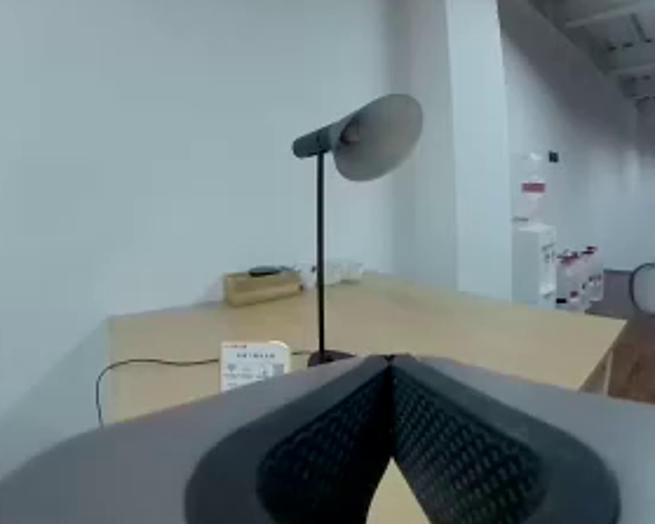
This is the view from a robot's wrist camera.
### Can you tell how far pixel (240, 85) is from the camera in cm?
112.6 centimeters

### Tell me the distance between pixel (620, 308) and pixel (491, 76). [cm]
266.1 centimeters

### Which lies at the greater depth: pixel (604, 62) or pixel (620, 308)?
pixel (604, 62)

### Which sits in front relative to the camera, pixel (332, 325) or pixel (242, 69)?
pixel (332, 325)

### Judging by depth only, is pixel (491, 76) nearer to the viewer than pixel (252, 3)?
no

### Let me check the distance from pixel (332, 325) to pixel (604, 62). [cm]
481.8 centimeters

